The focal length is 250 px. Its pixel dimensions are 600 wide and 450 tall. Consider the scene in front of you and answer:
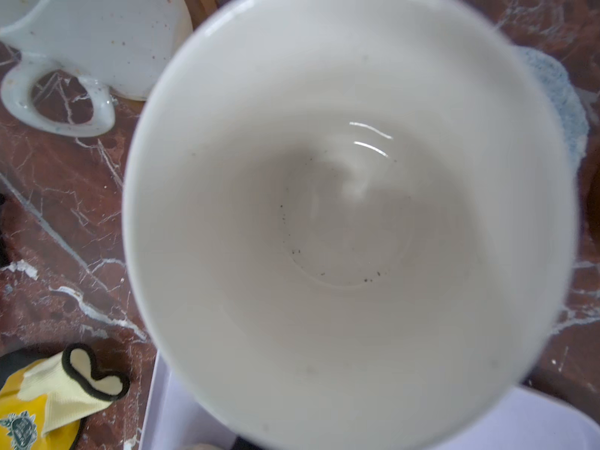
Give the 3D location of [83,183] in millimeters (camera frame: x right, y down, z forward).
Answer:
(-211, -38, 245)

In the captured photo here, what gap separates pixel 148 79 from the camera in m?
0.175

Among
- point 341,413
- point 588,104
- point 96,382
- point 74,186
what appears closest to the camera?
point 341,413

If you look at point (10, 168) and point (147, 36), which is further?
point (10, 168)

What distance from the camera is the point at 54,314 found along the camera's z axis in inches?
10.26

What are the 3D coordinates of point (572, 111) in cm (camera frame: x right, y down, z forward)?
(15.7, -6.1, 14.9)

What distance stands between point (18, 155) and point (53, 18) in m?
0.232

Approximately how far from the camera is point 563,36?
0.153 m

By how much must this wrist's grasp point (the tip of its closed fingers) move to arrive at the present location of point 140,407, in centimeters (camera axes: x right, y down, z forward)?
(-15.0, 11.1, 14.5)

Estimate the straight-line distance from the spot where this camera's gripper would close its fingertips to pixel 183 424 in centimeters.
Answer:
20.1

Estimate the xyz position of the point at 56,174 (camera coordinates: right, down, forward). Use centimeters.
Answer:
(-24.5, -4.8, 25.3)

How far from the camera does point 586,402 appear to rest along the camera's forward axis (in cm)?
15.7

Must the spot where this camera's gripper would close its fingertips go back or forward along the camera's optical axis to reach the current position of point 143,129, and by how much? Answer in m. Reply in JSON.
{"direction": "back", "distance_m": 0.042}

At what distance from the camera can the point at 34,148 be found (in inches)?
10.20

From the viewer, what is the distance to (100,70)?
153mm

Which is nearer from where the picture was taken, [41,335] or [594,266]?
[594,266]

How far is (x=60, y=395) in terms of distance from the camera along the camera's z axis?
21.6 centimetres

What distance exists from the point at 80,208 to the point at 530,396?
0.385 metres

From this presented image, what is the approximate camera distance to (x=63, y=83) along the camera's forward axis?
0.247 m

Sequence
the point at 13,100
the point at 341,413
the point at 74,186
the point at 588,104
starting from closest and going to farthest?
the point at 341,413 < the point at 13,100 < the point at 588,104 < the point at 74,186

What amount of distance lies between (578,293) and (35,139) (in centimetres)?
46.9

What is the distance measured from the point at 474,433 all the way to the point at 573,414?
0.179ft

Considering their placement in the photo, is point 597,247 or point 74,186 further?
point 74,186

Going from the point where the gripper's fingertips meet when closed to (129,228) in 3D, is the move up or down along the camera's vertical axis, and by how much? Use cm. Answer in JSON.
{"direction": "up", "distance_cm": 5.0}

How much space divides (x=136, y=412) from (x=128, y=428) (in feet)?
0.066

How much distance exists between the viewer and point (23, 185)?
0.265 metres
